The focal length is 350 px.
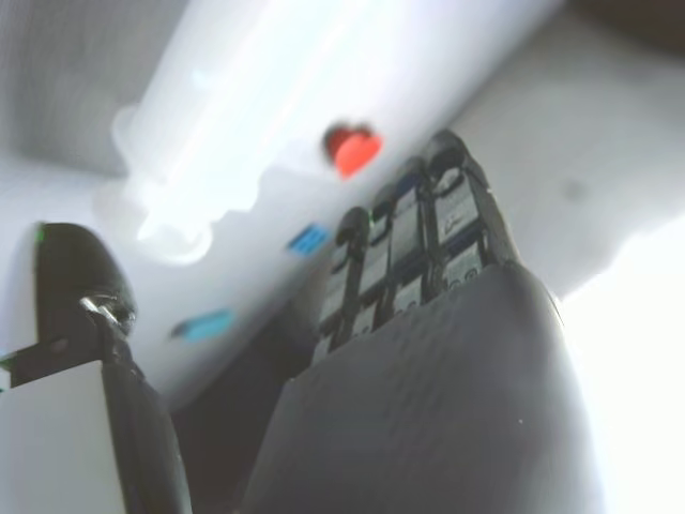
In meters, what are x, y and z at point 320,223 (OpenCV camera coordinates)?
(-0.051, -0.053, 0.420)

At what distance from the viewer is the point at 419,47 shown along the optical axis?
28.2 cm

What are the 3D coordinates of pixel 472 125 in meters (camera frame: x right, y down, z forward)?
(0.137, -0.176, 0.433)

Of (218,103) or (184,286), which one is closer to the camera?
(218,103)

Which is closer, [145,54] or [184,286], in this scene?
[145,54]

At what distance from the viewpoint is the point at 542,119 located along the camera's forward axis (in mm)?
414

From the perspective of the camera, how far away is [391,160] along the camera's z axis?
0.405 metres

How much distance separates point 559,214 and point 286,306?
422mm

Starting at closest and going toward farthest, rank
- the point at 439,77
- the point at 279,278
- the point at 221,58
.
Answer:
the point at 221,58
the point at 439,77
the point at 279,278

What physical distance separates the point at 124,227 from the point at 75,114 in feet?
0.197

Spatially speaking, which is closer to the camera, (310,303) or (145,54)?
(145,54)

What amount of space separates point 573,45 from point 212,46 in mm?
420

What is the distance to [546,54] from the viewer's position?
0.400 m

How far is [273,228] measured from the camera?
369mm

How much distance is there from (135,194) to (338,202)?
246mm

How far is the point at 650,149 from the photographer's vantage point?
389mm

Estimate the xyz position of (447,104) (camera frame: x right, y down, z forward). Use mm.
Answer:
(94, -178, 382)

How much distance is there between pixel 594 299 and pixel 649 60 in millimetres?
278

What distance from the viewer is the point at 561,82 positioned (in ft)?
1.315

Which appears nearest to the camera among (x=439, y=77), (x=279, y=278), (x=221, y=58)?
(x=221, y=58)

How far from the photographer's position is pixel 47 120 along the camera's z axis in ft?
0.543

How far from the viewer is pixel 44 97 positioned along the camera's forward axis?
0.157 m

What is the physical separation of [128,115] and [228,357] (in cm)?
52.1
